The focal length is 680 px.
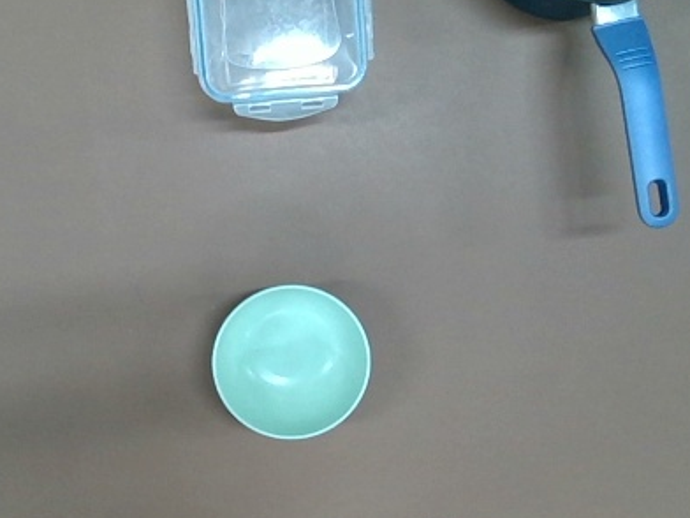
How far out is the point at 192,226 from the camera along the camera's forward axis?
60.0 cm

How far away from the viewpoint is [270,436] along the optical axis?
2.049 ft

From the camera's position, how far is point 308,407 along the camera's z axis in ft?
1.994

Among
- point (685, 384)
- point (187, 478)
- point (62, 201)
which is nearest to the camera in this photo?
point (62, 201)

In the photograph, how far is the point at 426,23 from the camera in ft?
1.982

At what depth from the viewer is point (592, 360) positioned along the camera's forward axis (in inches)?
25.68

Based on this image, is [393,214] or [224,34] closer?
[224,34]

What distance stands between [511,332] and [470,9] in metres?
0.286

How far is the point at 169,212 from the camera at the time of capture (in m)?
0.597

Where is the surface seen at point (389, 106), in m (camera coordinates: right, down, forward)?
(0.038, -0.132, 0.608)

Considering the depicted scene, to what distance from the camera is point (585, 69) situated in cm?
62.3

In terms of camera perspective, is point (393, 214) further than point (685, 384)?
No

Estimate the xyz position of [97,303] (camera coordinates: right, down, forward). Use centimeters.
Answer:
(-22.4, 4.1, 59.7)

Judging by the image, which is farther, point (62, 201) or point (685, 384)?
point (685, 384)

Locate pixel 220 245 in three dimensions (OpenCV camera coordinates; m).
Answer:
(-0.112, -0.012, 0.605)

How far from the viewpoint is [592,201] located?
2.089 ft

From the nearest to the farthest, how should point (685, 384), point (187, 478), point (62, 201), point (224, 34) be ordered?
point (224, 34) < point (62, 201) < point (187, 478) < point (685, 384)

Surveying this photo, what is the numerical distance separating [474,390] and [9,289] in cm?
43.6

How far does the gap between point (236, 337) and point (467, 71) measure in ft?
1.007

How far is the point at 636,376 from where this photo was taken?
65.9 cm

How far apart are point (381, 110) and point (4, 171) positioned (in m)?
0.336

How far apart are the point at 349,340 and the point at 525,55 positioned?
29.1 cm

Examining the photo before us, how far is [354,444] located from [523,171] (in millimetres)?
292
